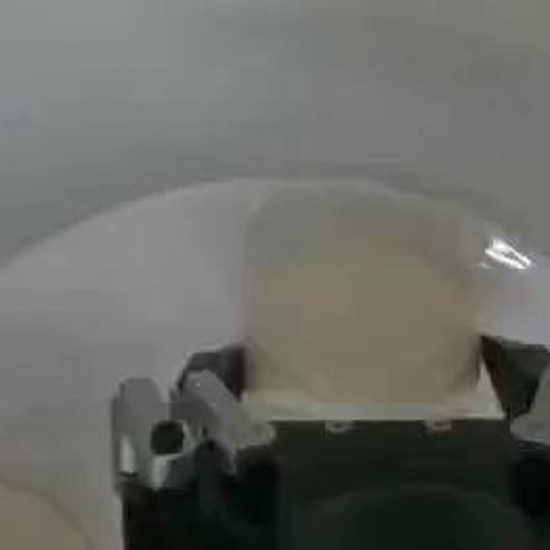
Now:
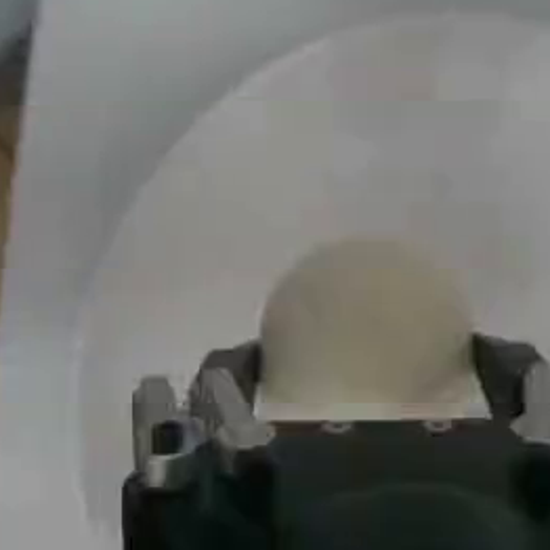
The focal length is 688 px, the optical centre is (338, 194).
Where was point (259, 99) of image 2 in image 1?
[13, 294]
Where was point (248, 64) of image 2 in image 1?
[20, 232]
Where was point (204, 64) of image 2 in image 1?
out of view
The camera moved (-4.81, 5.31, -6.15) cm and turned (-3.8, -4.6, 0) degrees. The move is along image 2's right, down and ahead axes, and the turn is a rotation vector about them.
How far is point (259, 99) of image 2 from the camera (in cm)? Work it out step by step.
In image 1: (13, 294)
Lens distortion: small
Corrected for the turn = (13, 294) rotated by (3.8, 4.6, 0) degrees = (80, 245)
Parallax in x = 80 - 259 = -179 px
Pixels from centre = 80 - 338 = -258 px
Depth = (focal length * move right - pixels from centre * move ahead) / parallax = (688 * (-4.81) - (-258) * (-6.15)) / (-179) = (-3309.28 - 1586.7) / (-179) = -4895.98 / (-179) = 27.4 cm
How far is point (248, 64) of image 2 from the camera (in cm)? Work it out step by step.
In image 1: (20, 232)
Lens distortion: small
Corrected for the turn = (20, 232) rotated by (3.8, 4.6, 0) degrees = (85, 186)
Parallax in x = 85 - 248 = -163 px
Pixels from centre = 85 - 338 = -253 px
Depth = (focal length * move right - pixels from centre * move ahead) / parallax = (688 * (-4.81) - (-253) * (-6.15)) / (-163) = (-3309.28 - 1555.95) / (-163) = -4865.23 / (-163) = 29.8 cm
